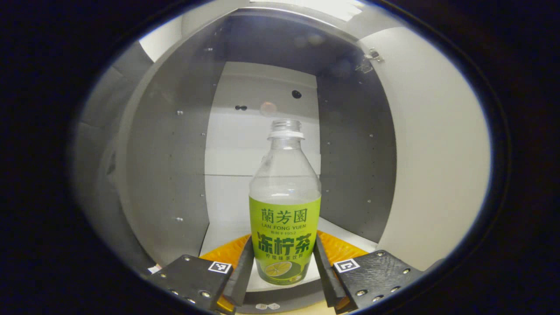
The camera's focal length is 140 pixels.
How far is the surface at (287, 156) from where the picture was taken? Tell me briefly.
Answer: Depth: 11.2 cm.
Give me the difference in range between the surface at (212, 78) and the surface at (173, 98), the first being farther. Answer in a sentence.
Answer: I'd say 16.4 cm.
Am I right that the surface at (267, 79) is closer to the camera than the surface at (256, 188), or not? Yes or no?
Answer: no
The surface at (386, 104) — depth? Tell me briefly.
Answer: About 21.0 cm.
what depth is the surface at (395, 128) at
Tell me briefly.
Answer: Around 19.6 cm.
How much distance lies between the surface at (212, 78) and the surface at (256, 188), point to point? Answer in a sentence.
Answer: It's about 36.8 cm.
